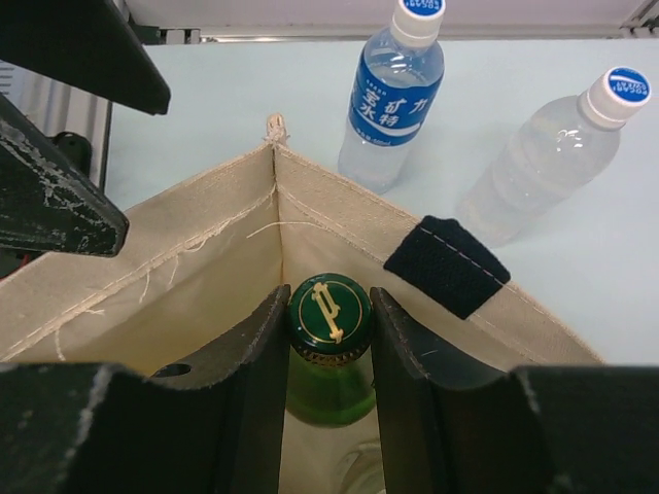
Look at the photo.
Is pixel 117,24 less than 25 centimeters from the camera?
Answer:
yes
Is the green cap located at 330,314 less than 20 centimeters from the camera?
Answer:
yes
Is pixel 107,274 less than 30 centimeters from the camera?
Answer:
yes
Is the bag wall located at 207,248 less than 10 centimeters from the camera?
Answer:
no
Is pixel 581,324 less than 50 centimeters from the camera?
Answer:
yes
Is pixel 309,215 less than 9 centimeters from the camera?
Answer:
no
